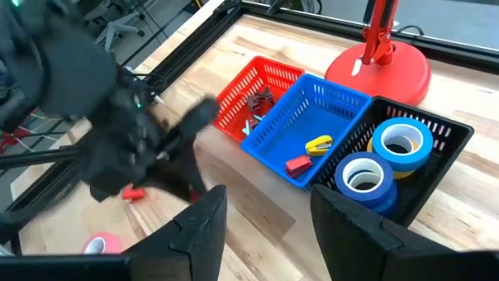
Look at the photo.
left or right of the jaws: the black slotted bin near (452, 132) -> Right.
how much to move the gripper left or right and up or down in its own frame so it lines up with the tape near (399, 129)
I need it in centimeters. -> 16.9 centimeters to the right; 3.4 centimeters down.
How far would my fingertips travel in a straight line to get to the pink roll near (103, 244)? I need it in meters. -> Approx. 0.449 meters.
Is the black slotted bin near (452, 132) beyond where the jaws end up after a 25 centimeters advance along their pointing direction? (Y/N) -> N.
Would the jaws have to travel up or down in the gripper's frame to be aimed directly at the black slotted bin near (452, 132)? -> Down.
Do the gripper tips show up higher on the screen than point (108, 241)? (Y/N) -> Y.
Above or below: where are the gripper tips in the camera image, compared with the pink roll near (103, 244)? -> Above.
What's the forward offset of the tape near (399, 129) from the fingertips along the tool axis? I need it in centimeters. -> Approx. 20.8 centimeters.
